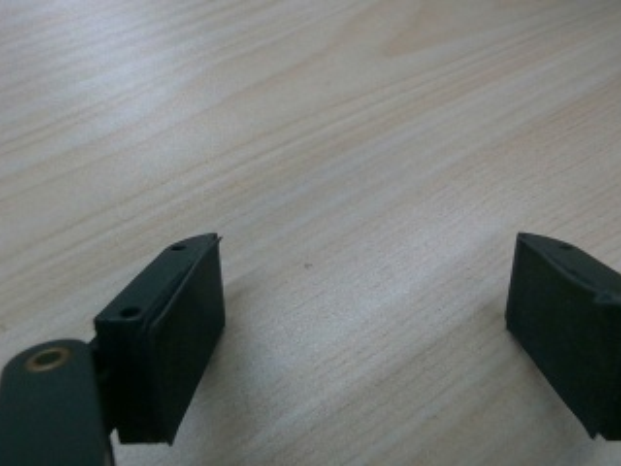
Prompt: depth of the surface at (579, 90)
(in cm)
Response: 14.5 cm

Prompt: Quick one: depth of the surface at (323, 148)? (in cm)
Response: 13.4 cm

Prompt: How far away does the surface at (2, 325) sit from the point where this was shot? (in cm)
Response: 10.8 cm

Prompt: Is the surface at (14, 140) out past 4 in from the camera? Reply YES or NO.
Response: YES

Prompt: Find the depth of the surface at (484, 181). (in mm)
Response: 126 mm

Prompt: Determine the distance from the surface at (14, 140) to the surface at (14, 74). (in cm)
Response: 3.2 cm

